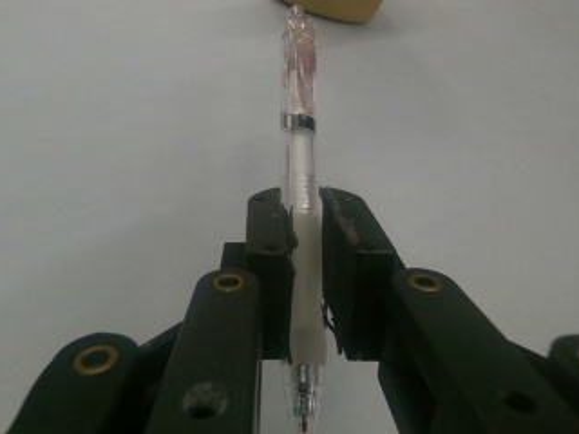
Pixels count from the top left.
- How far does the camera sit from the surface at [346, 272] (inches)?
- 3in
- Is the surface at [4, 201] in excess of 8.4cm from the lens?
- yes
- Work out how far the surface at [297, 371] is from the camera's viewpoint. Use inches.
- 3in
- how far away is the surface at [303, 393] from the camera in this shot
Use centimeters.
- 8cm
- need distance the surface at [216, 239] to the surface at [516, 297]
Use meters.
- 0.14m
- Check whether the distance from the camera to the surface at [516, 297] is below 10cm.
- no
